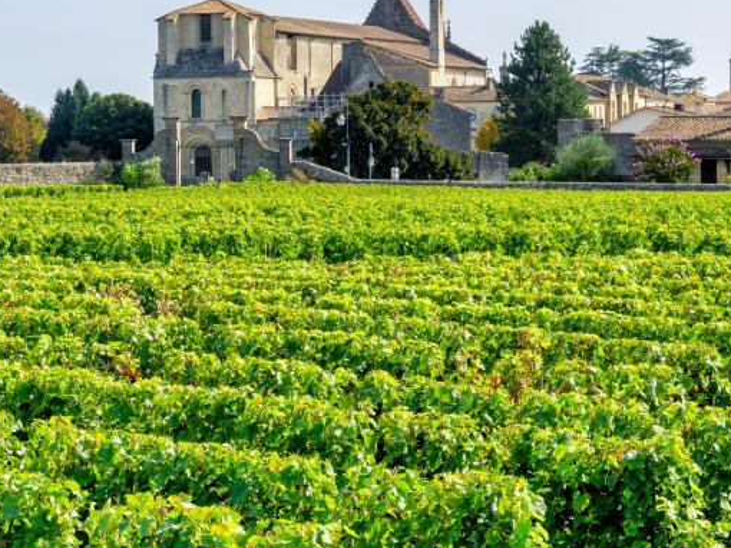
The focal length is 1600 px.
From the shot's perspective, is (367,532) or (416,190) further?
(416,190)

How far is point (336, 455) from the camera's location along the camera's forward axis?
35.0 feet

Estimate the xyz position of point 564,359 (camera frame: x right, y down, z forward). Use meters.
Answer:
(1.79, 0.77, 14.35)

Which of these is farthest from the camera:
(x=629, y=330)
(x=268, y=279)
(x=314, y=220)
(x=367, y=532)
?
(x=314, y=220)

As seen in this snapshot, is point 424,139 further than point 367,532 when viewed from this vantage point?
Yes

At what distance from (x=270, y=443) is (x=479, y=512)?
2765mm

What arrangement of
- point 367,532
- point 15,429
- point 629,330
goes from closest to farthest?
point 367,532
point 15,429
point 629,330

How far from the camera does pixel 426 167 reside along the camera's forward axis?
76.6 meters

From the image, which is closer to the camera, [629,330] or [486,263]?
[629,330]

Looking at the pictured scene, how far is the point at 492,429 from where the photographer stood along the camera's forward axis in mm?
11229

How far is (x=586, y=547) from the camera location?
9.18 metres

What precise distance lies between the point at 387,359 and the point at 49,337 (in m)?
3.52

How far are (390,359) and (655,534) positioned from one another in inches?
220

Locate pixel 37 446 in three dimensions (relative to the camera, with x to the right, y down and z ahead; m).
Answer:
(-2.12, 1.12, 10.54)

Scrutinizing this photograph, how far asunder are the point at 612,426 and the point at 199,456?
9.25 feet

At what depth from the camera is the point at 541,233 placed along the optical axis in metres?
33.1

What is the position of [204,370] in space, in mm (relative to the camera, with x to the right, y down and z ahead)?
(-1389, 836, 13966)

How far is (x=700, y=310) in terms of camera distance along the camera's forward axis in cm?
1727

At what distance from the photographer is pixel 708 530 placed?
9.14 metres

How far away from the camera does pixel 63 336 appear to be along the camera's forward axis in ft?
54.4

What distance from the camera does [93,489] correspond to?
32.2 feet

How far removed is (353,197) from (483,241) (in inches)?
630

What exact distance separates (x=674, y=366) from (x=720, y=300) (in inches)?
198
